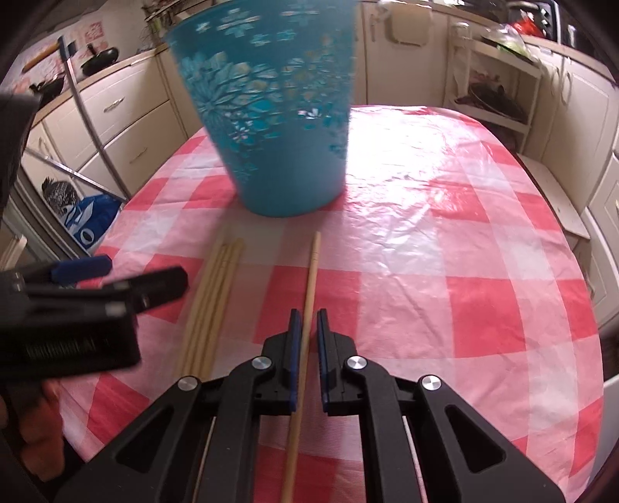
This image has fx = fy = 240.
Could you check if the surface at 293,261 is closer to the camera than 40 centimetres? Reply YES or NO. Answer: YES
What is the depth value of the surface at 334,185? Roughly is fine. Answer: 18 centimetres
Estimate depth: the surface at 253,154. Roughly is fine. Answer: 14 centimetres
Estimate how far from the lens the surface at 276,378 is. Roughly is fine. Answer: 7 centimetres
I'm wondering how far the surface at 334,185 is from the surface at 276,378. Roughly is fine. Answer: 15 centimetres
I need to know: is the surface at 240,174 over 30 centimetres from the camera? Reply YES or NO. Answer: NO
